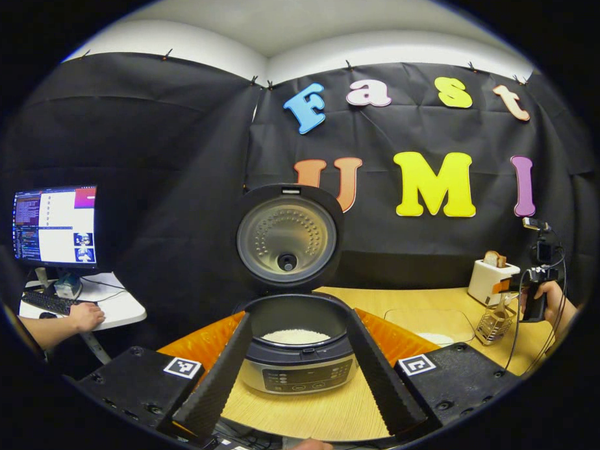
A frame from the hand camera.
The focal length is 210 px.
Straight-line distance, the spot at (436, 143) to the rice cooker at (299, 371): 88.6 centimeters.
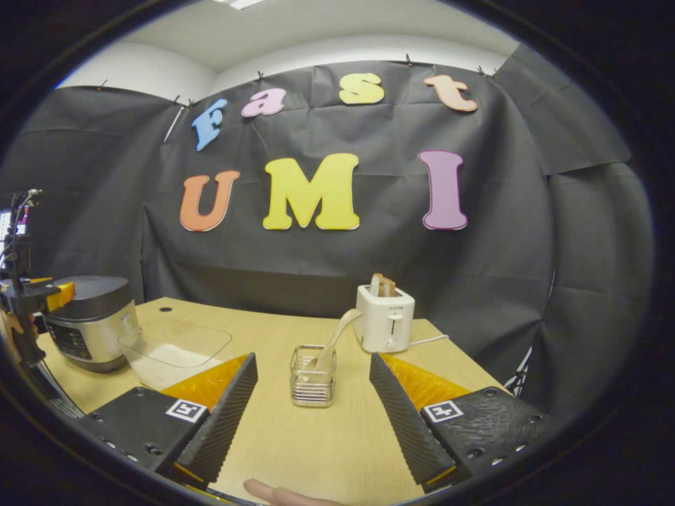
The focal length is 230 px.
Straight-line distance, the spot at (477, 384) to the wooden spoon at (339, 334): 32.3 centimeters.
